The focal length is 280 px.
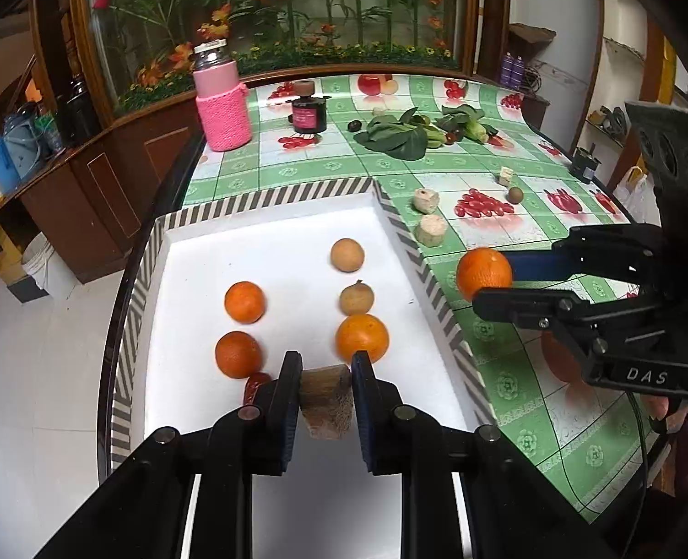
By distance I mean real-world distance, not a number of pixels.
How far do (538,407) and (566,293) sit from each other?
11.9 cm

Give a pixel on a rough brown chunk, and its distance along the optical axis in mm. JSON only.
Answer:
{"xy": [327, 408], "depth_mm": 100}

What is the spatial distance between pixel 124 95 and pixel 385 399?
4.875ft

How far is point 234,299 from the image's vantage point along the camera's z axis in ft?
0.619

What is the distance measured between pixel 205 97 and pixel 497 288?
437 mm

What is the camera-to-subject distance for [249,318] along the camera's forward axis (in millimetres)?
193

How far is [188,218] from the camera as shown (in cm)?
24.4

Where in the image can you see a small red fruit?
(257, 385)

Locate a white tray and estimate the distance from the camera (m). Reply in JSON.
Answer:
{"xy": [266, 202], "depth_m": 0.257}

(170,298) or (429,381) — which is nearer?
(429,381)

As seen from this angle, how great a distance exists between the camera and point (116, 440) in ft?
0.350

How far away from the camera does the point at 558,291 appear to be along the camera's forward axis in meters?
0.101

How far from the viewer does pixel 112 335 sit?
0.185m

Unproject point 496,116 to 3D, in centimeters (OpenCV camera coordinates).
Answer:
(39.6, -41.3, 55.5)

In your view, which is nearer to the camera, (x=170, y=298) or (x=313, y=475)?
(x=313, y=475)

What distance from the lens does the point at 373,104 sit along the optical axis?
0.512m

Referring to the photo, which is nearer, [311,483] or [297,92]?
[311,483]

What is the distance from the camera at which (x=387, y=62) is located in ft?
3.488

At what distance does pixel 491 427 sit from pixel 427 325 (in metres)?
0.137

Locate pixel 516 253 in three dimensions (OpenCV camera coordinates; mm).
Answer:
(100, -16, 142)
